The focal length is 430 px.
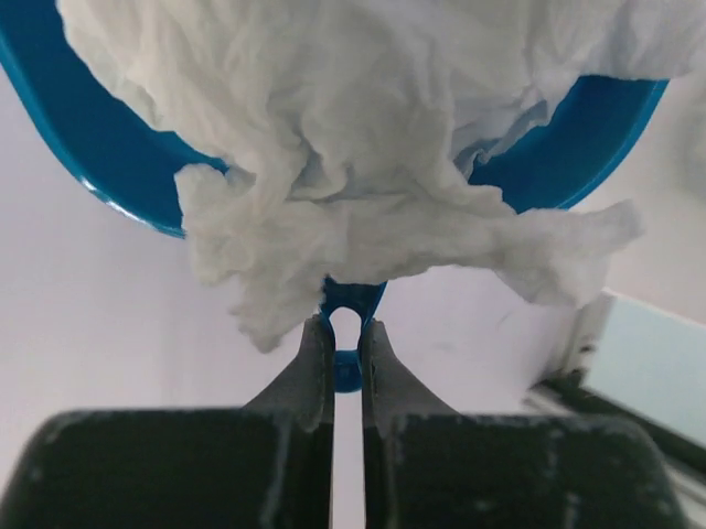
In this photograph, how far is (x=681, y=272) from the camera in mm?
426

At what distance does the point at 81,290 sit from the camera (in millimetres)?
200

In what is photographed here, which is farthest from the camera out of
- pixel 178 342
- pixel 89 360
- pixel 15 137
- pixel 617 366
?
pixel 617 366

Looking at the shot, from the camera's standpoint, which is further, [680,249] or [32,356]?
[680,249]

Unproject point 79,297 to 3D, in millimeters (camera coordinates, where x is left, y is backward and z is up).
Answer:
(131, -200, -14)

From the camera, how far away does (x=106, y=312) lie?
210mm

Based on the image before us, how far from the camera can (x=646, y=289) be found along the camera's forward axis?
17.83 inches

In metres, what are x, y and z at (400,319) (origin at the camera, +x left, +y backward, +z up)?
(-0.033, -0.327, -0.039)

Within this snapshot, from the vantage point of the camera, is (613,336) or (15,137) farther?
(613,336)

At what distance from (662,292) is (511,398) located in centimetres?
21.6

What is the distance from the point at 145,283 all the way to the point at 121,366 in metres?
0.049

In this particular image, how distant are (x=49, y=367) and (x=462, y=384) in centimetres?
35.4

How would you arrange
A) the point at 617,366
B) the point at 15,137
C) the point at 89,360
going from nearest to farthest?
the point at 15,137
the point at 89,360
the point at 617,366

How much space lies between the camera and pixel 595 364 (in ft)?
1.639

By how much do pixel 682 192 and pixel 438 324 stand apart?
28.3 cm

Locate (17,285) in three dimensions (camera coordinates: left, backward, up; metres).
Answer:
(0.148, -0.183, -0.008)

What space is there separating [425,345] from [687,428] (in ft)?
1.005

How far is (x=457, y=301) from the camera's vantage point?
37.4cm

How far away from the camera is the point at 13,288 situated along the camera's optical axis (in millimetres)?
183

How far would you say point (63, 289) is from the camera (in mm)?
195

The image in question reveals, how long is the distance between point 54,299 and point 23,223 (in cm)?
3.7

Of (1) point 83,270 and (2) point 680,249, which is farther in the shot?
(2) point 680,249

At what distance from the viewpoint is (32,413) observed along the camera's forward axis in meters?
0.210
